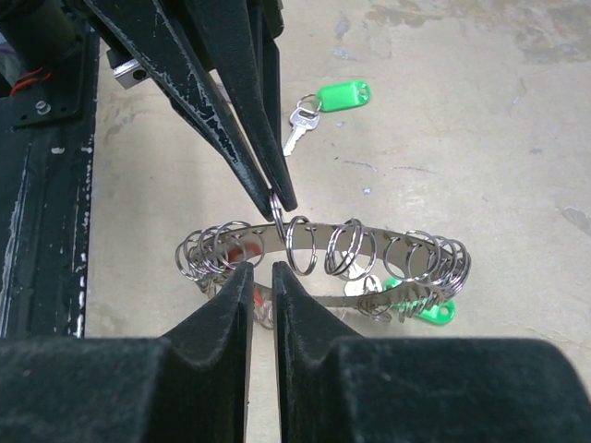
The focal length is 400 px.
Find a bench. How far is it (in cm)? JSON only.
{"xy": [468, 111], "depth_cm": 33.8}
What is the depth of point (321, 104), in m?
0.354
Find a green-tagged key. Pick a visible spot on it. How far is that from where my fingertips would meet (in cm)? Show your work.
Where the fingertips would meet: at (262, 269), depth ~ 15.0 cm
Green-tagged key: at (342, 96), depth ~ 35.0 cm
Forward = object depth - fingertip depth = 35.0 - 15.0 = 20.0 cm
Right of the fingertips ~ 6.7 cm
Down from the fingertips ~ -13.0 cm
Total distance = sqrt(forward**2 + right**2 + down**2) = sqrt(20.0**2 + 6.7**2 + (-13.0)**2) = 24.8 cm
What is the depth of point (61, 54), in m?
0.407
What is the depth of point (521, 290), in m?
0.268
